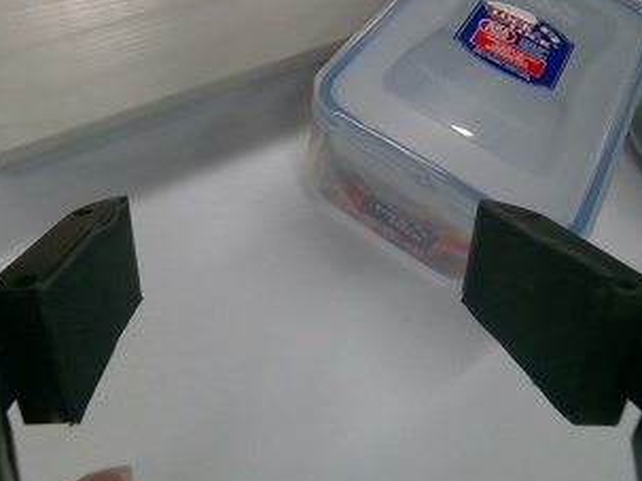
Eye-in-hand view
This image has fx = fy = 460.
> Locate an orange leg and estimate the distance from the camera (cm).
Not in view.
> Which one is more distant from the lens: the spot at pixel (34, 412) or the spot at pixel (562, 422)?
The spot at pixel (562, 422).
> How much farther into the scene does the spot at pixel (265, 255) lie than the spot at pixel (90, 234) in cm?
14.2 cm.
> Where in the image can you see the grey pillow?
No grey pillow in view.
